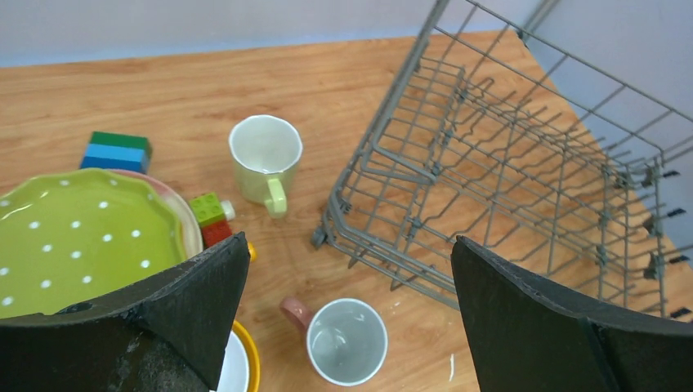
How far is pixel (228, 175) located from pixel (42, 276)? (in centimetres) Round it. Spell it out. -> twenty-three centimetres
What is the distance between the camera and pixel (42, 276)? (in centimetres) Round it. Spell it out. -> thirty-three centimetres
Where along the depth axis is pixel (659, 58), counting from the camera? (in centimetres) Round it. Spell it out. -> sixty-eight centimetres
Camera-to-pixel (346, 307) range? (in centimetres) Round it. Spell it out. -> thirty-seven centimetres
From where the camera sits, does pixel (293, 90) lie nearer than pixel (93, 238)? -> no
Work out which of pixel (228, 175) and pixel (465, 207) is closer to the camera. -> pixel (228, 175)
How long would a straight line from pixel (659, 58) to pixel (93, 238) be? (in centimetres) Round it. Spell it out. -> ninety-seven centimetres
